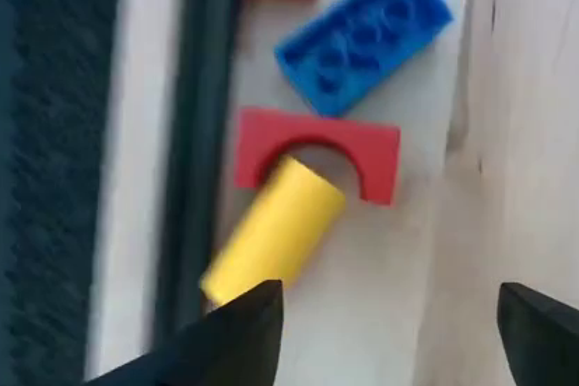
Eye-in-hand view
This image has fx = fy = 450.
If this photo were rotated a full 360 degrees, would the red block seen at x=276, y=130 end up to the left or right of the blue block seen at x=375, y=28?
A: left
B: right
A: left
Suppose a toss meant for the blue block seen at x=375, y=28 hit the red block seen at x=276, y=130 instead. Did it go wide to the left or right of the target, as seen by the camera?
A: left
B: right
A: left
If you crop this photo a little at a time from the bottom edge, which of the red block seen at x=276, y=130 or the blue block seen at x=375, y=28 gets cut off first?
A: the red block
B: the blue block
A: the red block
